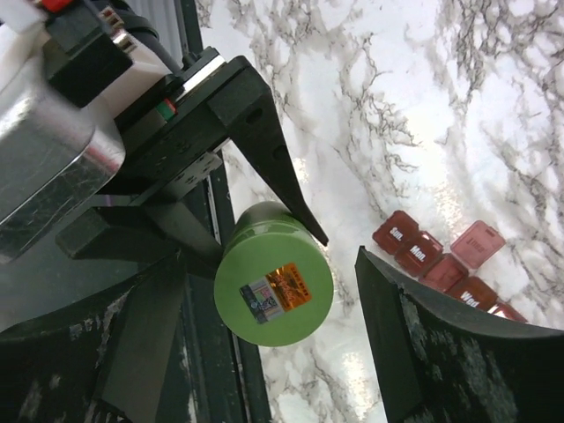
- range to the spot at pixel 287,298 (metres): 0.142
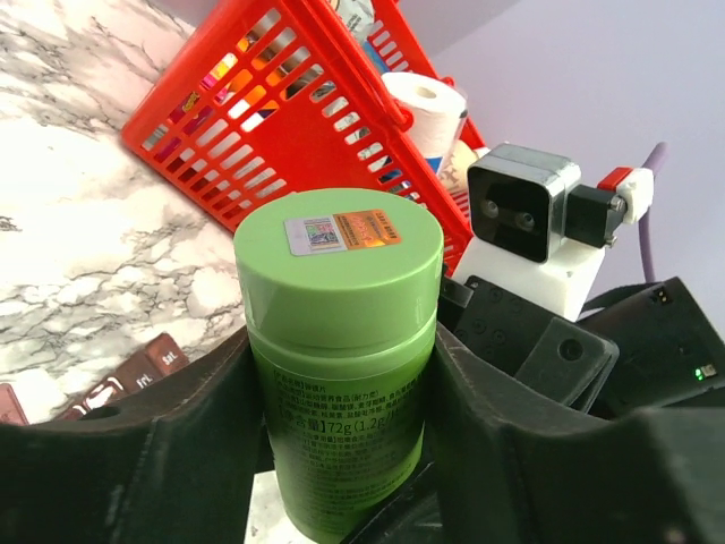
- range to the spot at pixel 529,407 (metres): 0.078
